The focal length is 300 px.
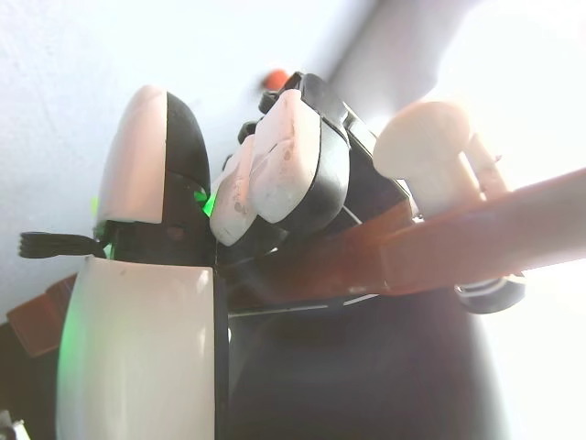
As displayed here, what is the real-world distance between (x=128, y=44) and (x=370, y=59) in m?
0.28

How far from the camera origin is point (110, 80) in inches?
9.00

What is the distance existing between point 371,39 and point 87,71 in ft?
1.00

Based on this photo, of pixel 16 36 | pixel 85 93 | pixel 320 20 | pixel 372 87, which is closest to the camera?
pixel 16 36

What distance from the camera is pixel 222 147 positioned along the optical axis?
410mm

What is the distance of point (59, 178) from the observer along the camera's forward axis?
0.28 m

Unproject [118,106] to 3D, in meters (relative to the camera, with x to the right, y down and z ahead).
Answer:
(-0.165, -0.105, 0.254)

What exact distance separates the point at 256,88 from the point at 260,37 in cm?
7.0

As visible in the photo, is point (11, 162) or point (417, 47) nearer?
point (11, 162)

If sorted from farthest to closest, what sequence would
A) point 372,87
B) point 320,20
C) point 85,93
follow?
point 372,87, point 320,20, point 85,93

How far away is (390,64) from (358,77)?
0.05 m

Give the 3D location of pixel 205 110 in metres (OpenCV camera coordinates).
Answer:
(-0.115, -0.129, 0.326)

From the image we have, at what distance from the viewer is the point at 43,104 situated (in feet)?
0.70

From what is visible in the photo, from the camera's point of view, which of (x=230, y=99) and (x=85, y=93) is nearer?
(x=85, y=93)

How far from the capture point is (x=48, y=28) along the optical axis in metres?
0.17

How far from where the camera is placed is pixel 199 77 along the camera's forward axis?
280mm

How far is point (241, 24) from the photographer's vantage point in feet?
0.84

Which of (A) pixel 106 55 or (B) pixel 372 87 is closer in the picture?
(A) pixel 106 55

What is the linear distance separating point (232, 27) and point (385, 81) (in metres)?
0.22

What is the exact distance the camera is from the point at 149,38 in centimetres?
21.9

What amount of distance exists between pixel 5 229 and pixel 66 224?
59 millimetres

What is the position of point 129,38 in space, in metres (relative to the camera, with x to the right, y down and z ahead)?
(-0.130, -0.136, 0.210)

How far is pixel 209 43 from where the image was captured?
25.2cm
